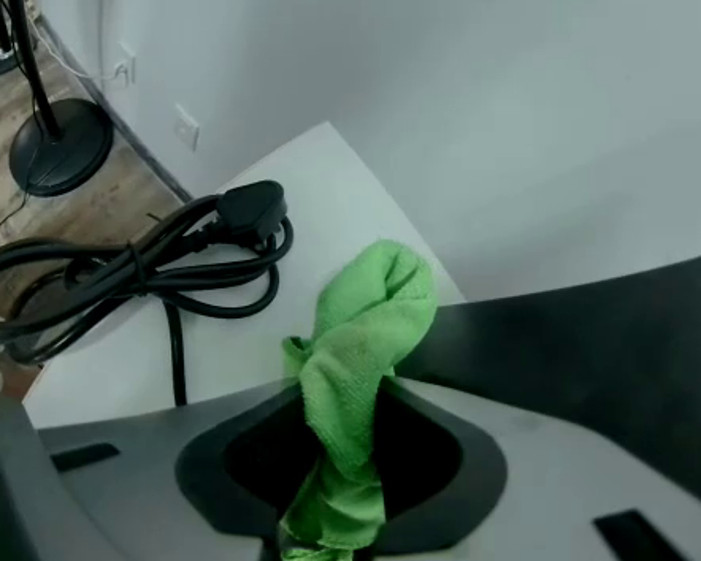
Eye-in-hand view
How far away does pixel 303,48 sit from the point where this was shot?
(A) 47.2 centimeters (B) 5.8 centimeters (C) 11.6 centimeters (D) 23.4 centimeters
D

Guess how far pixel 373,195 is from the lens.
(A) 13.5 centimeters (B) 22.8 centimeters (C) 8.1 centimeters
B

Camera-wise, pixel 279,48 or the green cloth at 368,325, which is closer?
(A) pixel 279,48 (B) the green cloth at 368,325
B

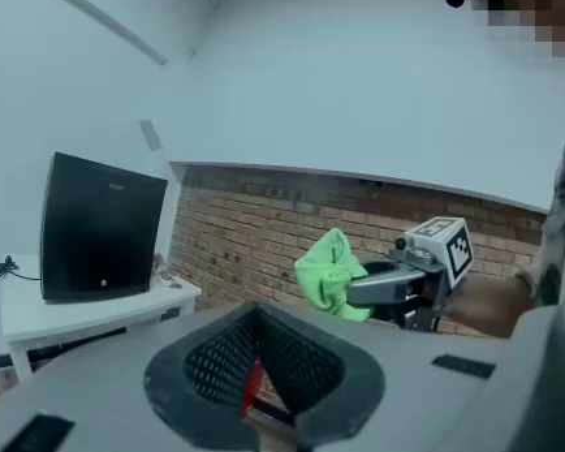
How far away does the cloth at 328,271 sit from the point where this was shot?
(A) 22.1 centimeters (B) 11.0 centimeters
A

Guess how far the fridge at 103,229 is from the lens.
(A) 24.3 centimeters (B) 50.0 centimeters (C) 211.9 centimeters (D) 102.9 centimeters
B

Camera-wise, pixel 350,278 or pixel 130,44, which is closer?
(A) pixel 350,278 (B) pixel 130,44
A

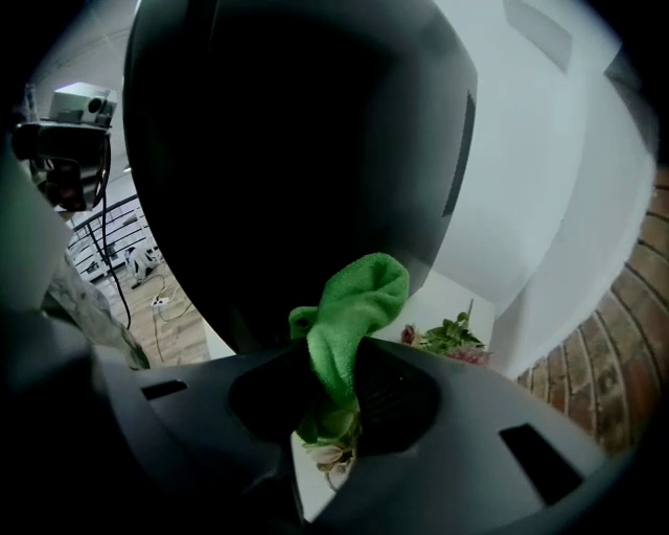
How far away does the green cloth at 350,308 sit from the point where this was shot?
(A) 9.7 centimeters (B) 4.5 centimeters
A

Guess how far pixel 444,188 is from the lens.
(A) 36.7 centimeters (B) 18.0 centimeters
B

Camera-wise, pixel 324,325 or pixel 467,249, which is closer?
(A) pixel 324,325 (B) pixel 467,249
A

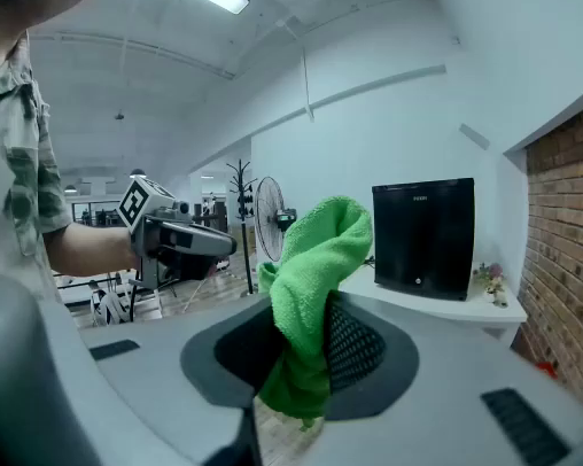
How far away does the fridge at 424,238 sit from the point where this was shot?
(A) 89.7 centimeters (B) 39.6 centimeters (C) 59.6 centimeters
C

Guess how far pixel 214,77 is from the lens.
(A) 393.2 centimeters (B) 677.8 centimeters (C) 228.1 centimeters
C

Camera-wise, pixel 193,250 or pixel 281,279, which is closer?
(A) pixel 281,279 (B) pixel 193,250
A

